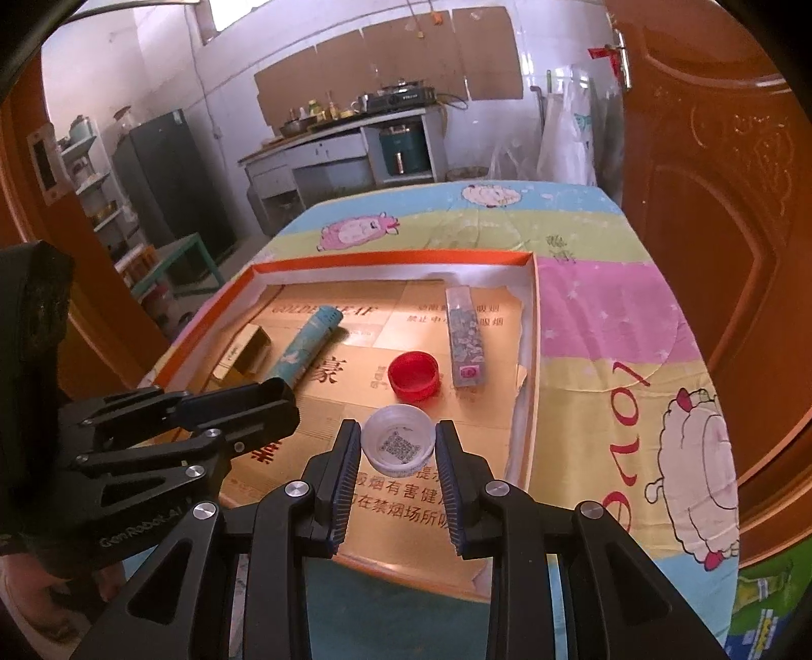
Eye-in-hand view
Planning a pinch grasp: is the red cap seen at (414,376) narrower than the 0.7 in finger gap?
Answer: No
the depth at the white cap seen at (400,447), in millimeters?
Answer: About 126 mm
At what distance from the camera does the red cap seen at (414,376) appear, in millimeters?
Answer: About 193 mm
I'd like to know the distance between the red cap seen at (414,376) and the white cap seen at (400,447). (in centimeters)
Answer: About 7.1 cm
